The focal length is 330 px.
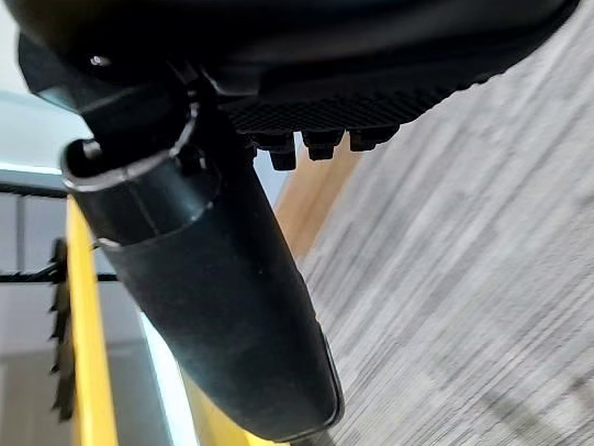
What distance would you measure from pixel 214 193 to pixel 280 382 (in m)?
0.052

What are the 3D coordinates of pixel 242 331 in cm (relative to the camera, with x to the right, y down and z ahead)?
(-1.2, 2.4, 7.3)

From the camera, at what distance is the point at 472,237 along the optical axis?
26.35 inches

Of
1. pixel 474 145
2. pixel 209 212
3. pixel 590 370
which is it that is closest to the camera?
pixel 209 212

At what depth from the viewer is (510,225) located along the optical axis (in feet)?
2.028

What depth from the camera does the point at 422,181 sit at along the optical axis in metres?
0.777

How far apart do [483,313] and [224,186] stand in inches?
27.58

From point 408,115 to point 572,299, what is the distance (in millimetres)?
631

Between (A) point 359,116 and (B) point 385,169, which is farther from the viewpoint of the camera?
(B) point 385,169

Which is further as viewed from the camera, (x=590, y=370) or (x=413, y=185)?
(x=413, y=185)

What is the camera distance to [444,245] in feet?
2.346

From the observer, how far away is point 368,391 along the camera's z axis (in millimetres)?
833

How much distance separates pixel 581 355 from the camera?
0.507 meters

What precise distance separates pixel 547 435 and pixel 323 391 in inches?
26.03

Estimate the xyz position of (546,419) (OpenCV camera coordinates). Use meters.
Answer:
(0.407, 0.320, 0.530)

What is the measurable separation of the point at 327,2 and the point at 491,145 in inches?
28.71

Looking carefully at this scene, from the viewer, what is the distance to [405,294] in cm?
77.6

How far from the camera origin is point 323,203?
35.02 inches

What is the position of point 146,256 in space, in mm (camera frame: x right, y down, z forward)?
(-28, 6, 61)

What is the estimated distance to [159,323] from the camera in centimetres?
6.9

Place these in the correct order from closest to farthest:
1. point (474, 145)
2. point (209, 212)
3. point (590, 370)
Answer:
point (209, 212), point (590, 370), point (474, 145)

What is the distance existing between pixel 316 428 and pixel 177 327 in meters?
0.057

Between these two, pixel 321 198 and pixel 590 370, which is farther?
pixel 321 198
